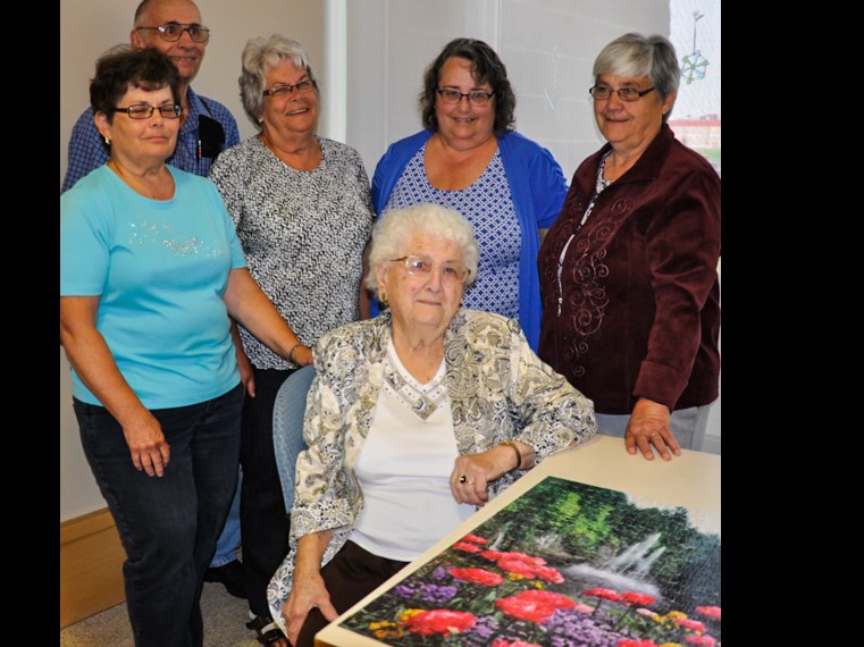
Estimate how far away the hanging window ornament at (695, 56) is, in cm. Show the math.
Edges: (693, 12), (697, 81)
Actual size: about 17.9 cm
Size in the image = sqrt((697 - 693)^2 + (81 - 12)^2) = 69 px
Focal length: about 870 px
Distance = focal length * actual size / size in the image = 870 * 17.9 / 69 = 225.7 cm
